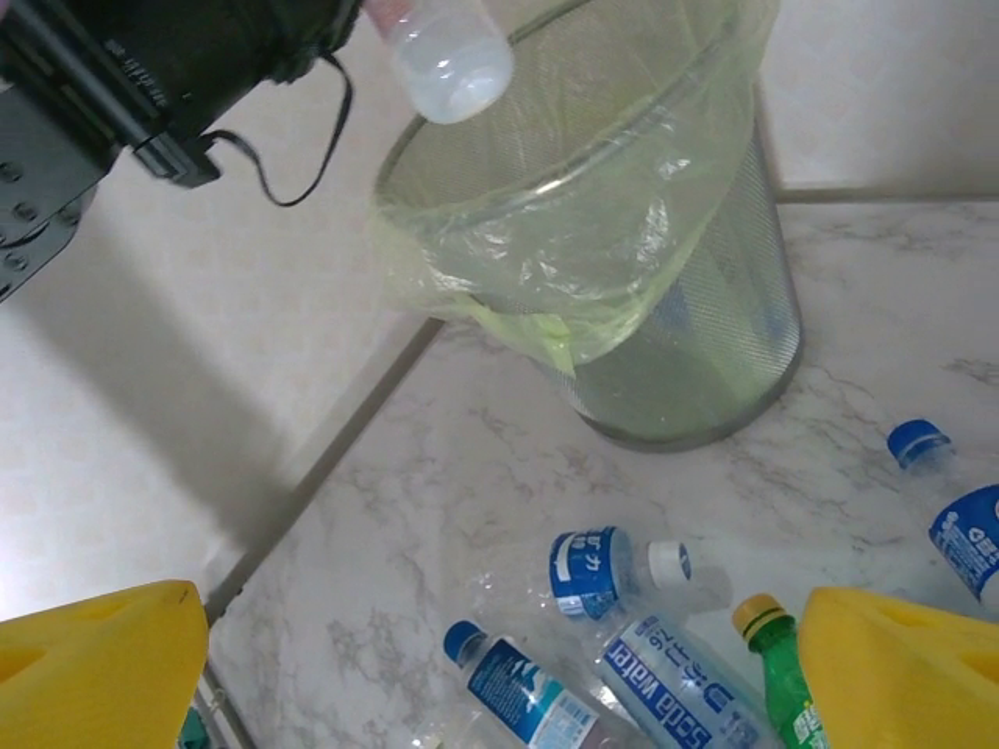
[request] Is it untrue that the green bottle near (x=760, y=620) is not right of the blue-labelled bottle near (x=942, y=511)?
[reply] no
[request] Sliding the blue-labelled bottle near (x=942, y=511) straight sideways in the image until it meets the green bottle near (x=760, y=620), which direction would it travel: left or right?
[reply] left
